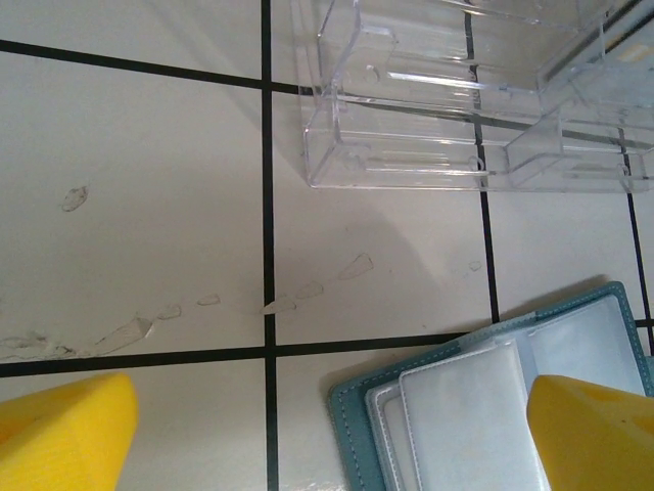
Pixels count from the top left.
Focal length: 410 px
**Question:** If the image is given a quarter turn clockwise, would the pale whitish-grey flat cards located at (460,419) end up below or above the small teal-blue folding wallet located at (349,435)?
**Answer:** Below

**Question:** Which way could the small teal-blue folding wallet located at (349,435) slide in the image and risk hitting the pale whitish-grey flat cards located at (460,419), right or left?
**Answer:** Right

